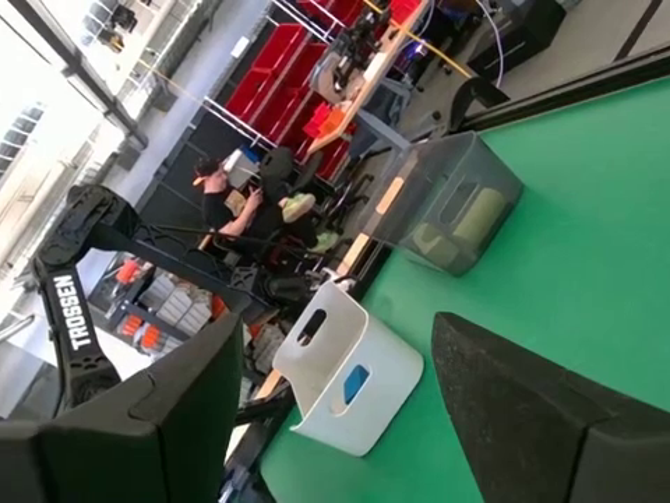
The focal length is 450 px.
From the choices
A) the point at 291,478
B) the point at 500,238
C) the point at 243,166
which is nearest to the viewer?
the point at 500,238

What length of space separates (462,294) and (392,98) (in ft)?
9.79

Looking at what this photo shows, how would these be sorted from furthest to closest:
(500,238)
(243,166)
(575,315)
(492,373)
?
(243,166) → (500,238) → (575,315) → (492,373)

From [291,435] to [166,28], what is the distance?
154.98 inches

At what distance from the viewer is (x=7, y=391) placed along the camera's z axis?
3632 mm

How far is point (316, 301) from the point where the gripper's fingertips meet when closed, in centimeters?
48.7

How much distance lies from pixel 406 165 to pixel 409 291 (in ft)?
0.58

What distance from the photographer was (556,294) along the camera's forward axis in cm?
36.4

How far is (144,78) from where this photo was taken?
371.6cm

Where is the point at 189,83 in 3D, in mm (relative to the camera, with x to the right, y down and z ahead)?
(-1275, -1467, 3801)

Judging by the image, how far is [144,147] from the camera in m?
3.80

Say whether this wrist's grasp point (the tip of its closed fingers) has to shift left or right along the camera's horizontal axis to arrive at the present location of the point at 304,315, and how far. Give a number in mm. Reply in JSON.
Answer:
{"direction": "left", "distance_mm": 41}

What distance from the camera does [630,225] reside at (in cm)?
34.5

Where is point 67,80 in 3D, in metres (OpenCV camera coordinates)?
(-1.717, -1.101, 2.717)

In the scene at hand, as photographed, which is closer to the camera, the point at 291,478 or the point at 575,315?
the point at 575,315

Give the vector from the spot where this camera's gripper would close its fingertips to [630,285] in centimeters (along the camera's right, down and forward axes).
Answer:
(19.5, 0.4, 20.7)

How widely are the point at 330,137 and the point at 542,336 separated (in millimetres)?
2059

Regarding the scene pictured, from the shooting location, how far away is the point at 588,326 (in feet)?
1.06

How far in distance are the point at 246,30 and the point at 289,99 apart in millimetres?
824

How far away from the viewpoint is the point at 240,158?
11.322 feet

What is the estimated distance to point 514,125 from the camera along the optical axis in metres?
0.58

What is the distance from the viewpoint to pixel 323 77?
2391mm

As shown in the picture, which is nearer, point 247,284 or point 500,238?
point 500,238

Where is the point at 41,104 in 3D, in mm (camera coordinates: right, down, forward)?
(-2311, -1162, 3304)

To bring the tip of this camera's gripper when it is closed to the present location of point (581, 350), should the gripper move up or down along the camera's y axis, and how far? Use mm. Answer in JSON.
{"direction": "down", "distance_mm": 47}

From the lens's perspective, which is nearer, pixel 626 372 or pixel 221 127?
pixel 626 372

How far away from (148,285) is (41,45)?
1.52 meters
